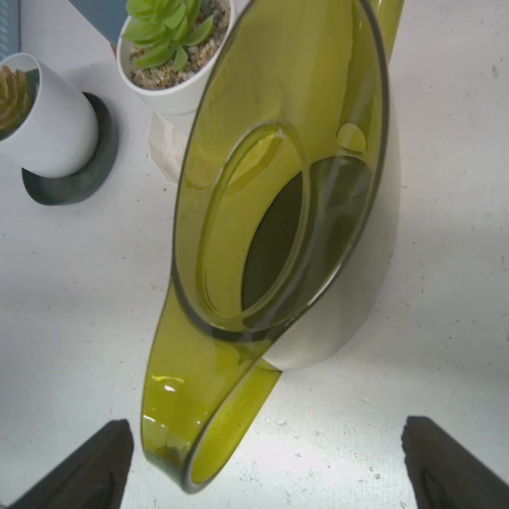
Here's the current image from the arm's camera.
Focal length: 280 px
Input: If you want to line up with the brownish succulent at column 4, row 101, is it a left or a right move?
Output: Left.
Input: Side of the green succulent at column 162, row 30 with respect to the end effector: left or right?
Output: Left.
Input: Is the small white pot at column 51, row 144 higher or lower than the gripper's aim point in the wrist camera, and by what distance in centimeters?
Output: 6.2 centimetres up.
Input: Checking: how far is the small white pot at column 51, row 144 from my camera right now in centimeters?
Output: Roughly 28.7 centimetres.
Input: Would you need to slide right to line up with the small white pot at column 51, row 144? Write 1 for yes and 0 for no.
Output: 0
Input: 40 centimetres forward along the gripper axis — would that still leave it short of the green succulent at column 162, row 30? Write 1 for yes and 0 for no.
Output: 0
